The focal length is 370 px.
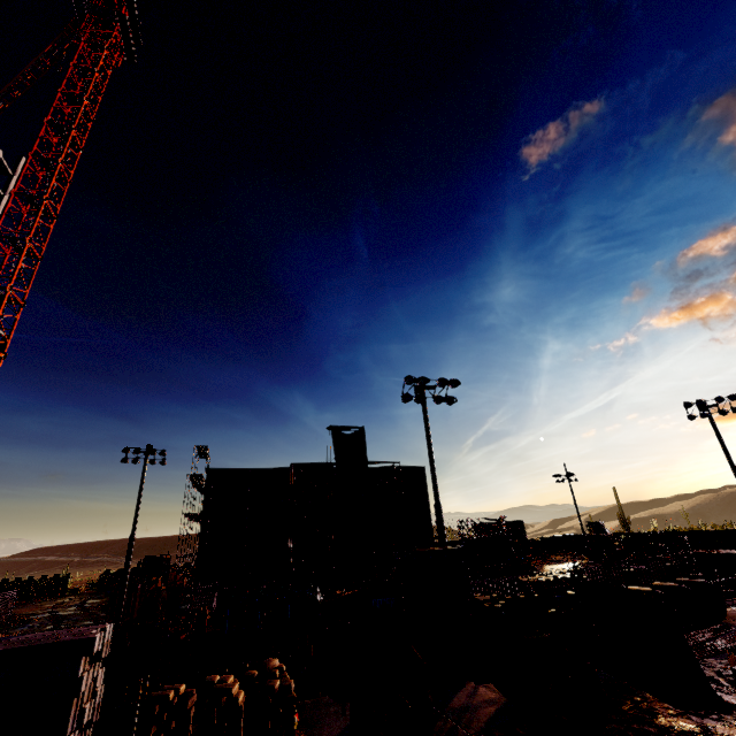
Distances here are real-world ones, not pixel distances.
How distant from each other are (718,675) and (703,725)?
3936 mm

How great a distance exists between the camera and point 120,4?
47.9 meters

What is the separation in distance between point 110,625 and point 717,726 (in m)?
15.6

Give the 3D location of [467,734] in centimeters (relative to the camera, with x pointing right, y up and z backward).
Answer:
(253, -931, -935)

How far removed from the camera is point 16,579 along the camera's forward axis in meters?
47.9

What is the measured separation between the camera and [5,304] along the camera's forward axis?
97.2 ft

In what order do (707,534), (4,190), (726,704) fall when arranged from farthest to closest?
(4,190)
(707,534)
(726,704)

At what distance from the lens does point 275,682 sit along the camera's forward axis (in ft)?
32.5

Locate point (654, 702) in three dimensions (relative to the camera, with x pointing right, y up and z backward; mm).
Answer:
(7809, -9092, -10016)

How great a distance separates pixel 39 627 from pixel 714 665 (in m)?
41.5

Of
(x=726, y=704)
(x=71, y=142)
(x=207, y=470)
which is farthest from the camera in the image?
(x=71, y=142)

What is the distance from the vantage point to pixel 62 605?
3984cm

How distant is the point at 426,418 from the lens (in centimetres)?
1702

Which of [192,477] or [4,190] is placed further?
[4,190]

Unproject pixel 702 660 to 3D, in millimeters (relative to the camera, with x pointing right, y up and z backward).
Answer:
(11603, -10165, -12781)

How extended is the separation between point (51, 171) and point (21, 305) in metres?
15.3

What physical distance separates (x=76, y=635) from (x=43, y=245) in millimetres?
38245

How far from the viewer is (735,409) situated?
77.6ft

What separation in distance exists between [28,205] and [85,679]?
43548 mm

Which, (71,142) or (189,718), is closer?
(189,718)

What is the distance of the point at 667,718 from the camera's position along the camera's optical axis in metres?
9.33

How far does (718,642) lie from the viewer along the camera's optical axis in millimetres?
13922

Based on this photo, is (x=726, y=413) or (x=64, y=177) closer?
(x=726, y=413)
